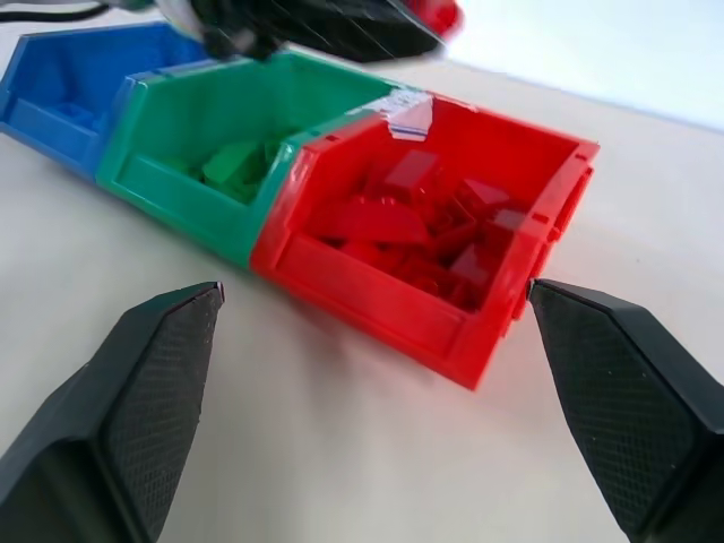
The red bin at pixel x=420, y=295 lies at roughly 7.6 in from the camera.
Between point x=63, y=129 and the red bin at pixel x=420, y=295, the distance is 9.5 in.
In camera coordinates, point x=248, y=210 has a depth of 8.8 in.
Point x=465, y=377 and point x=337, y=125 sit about 6.0 in from each other.
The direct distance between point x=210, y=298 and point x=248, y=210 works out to 5.3 in.
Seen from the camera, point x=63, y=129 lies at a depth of 10.7 in.
